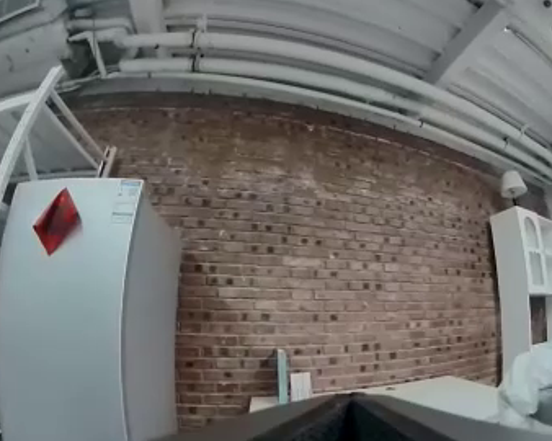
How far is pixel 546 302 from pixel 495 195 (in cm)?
109.2

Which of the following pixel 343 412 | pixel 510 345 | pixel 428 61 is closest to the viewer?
pixel 343 412

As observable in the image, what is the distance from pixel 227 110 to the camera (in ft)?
5.133

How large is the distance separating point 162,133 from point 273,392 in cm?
153.6

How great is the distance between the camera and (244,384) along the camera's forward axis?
3.368ft

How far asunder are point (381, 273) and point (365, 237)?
23.1cm

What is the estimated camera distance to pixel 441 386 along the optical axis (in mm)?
894

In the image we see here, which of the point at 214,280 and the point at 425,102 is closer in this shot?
the point at 214,280

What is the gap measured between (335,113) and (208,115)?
0.815 m

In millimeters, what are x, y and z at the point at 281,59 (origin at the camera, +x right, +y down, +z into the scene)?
(-7, -941, 1399)

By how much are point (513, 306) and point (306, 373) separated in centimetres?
148.0

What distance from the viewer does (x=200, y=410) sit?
966 mm

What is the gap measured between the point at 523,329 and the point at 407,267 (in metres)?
0.950

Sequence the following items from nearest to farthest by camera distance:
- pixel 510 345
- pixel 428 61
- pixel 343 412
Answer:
pixel 343 412 < pixel 510 345 < pixel 428 61

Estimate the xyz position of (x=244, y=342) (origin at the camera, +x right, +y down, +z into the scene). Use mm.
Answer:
(-174, 569, 1104)

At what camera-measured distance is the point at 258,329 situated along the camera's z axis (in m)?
1.132

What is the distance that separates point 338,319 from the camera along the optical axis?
117.3 cm

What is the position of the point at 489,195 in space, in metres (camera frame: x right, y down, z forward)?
(1.750, -0.313, 1.612)

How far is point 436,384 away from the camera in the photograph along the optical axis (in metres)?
0.928

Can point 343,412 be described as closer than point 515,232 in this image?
Yes

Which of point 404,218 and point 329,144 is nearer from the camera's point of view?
point 404,218

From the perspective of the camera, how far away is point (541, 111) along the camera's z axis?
1.402m

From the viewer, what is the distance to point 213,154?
1.441 meters
